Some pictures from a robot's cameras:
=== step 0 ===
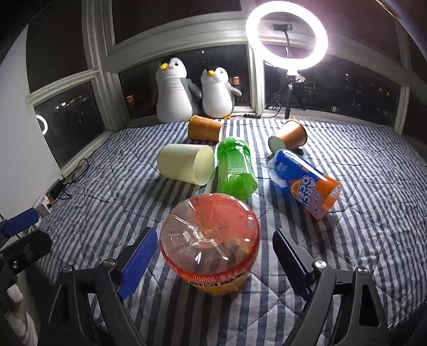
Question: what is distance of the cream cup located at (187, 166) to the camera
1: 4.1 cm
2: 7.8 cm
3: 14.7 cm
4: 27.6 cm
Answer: 4: 27.6 cm

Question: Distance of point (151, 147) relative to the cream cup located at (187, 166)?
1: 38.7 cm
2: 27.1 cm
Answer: 2: 27.1 cm

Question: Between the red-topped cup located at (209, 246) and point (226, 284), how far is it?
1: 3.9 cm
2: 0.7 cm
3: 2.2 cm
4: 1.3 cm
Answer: 1: 3.9 cm

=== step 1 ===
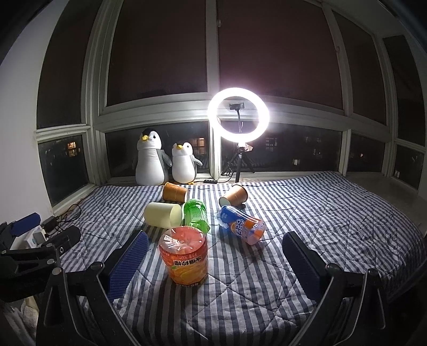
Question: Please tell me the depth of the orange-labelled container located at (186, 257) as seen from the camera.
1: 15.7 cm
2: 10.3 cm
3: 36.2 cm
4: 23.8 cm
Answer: 4: 23.8 cm

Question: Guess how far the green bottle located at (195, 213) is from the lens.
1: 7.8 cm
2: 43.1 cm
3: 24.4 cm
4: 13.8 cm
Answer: 2: 43.1 cm

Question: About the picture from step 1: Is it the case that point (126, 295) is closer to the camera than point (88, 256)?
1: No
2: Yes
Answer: 2: Yes

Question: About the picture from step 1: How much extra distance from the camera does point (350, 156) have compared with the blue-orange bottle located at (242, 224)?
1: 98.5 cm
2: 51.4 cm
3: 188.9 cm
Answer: 2: 51.4 cm

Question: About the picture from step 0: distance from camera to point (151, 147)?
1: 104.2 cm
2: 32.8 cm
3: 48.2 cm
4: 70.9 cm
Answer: 3: 48.2 cm

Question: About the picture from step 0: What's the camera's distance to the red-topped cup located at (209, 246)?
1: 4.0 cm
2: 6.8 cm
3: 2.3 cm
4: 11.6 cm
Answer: 4: 11.6 cm

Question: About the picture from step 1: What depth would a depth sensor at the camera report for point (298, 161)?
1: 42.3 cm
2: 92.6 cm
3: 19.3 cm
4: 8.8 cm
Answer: 2: 92.6 cm

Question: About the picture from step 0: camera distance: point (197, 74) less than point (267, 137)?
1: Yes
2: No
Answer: 2: No

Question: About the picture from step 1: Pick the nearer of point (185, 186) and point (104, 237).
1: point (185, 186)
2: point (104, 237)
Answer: 2: point (104, 237)

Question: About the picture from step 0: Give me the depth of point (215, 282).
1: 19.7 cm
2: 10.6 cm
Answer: 2: 10.6 cm

